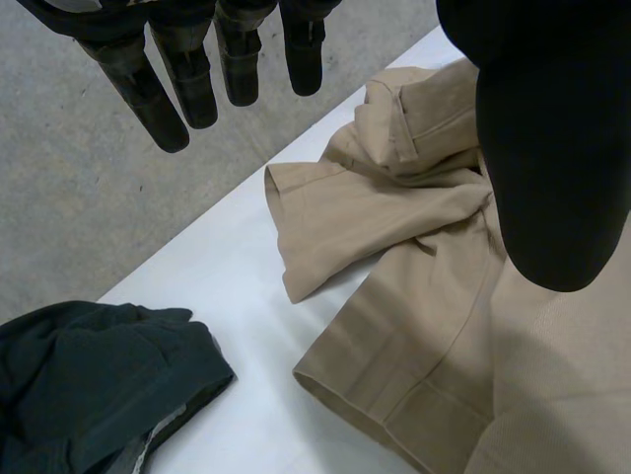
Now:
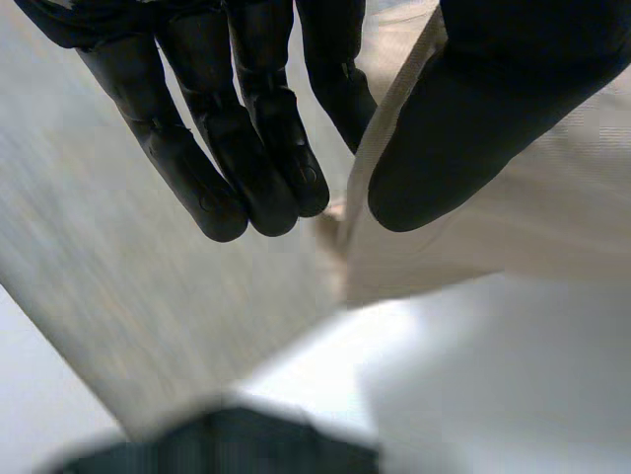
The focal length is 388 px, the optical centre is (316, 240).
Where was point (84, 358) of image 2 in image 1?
out of view
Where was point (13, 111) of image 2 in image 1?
out of view
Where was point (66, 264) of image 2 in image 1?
out of view
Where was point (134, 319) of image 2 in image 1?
out of view
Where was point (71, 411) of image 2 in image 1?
out of view
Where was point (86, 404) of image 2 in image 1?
out of view
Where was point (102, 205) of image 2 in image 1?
out of view
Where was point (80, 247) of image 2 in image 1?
out of view
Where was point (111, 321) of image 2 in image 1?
out of view
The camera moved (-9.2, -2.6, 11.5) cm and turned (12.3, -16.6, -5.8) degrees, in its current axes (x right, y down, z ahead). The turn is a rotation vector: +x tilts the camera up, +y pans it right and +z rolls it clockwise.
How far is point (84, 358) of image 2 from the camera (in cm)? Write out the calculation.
In image 1: out of view, so can't triangulate
Depth by eye ~ 55.7 cm
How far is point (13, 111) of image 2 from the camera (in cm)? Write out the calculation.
In image 1: out of view, so can't triangulate
Depth by eye ~ 51.3 cm
